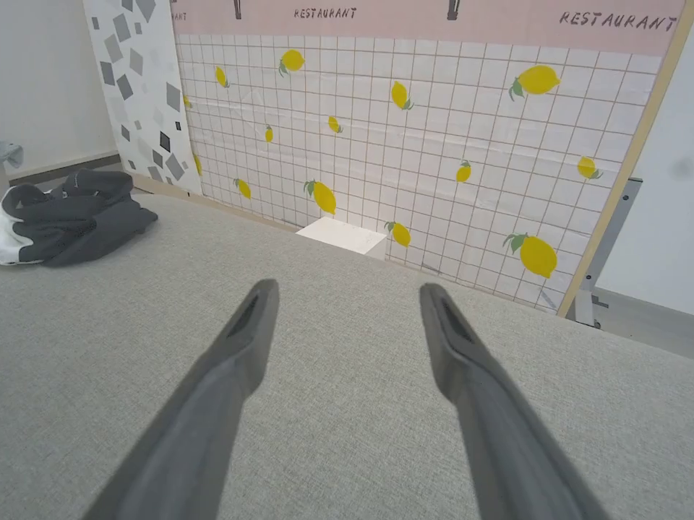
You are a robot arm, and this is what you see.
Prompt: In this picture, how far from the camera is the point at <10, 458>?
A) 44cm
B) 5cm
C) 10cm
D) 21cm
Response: D)

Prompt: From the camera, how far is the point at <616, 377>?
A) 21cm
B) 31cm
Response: B)

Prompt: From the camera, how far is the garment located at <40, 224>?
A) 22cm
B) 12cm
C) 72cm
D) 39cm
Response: D)

